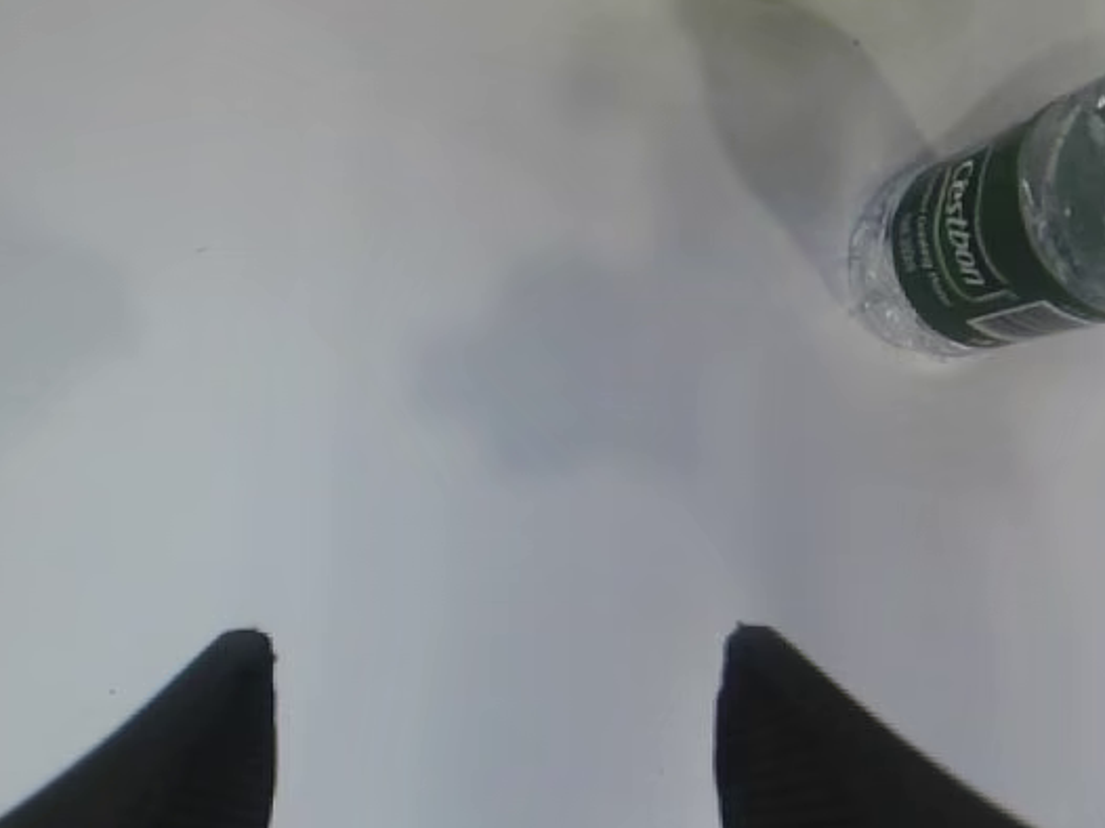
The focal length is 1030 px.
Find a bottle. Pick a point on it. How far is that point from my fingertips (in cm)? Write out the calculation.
Where the fingertips would meet: pixel (498, 702), depth ~ 12.0 cm
Bottle: pixel (1009, 242), depth ~ 25.4 cm
Forward = object depth - fingertip depth = 25.4 - 12.0 = 13.4 cm
Right of the fingertips ~ 12.7 cm
Down from the fingertips ~ -7.7 cm
Distance = sqrt(forward**2 + right**2 + down**2) = sqrt(13.4**2 + 12.7**2 + (-7.7)**2) = 20.0 cm
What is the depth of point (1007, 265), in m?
0.26
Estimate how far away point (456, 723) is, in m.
0.29
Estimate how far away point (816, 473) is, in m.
0.32
